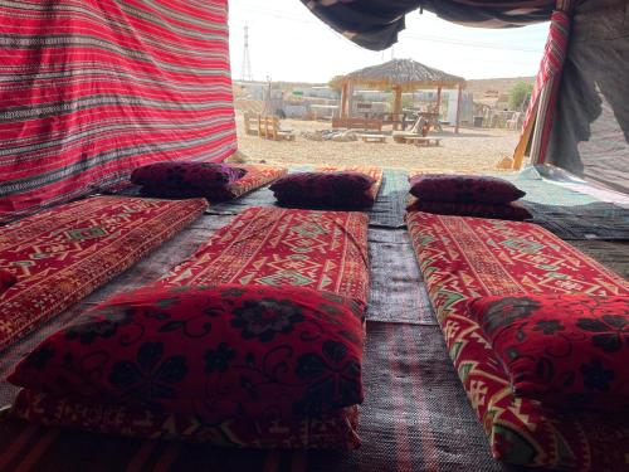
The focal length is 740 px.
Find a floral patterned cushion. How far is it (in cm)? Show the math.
Location: (208, 353)
Endpoints: (16, 368), (361, 348)
Apparent span = √((361 − 16)² + (368 − 348)²) = 346 px
Actual span ≈ 73.6 cm
Depth = focal length × actual span / apparent span = 740 × 73.6 / 346 = 157.4 cm
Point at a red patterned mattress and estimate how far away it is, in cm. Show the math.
Location: (284, 253)
Endpoints: (161, 281), (365, 248)
Apparent span = √((365 − 161)² + (281 − 248)²) = 207 px
Actual span ≈ 61.0 cm
Depth = focal length × actual span / apparent span = 740 × 61.0 / 207 = 218.1 cm
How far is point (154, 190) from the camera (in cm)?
298.3
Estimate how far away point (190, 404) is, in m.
1.55
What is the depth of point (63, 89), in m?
2.87
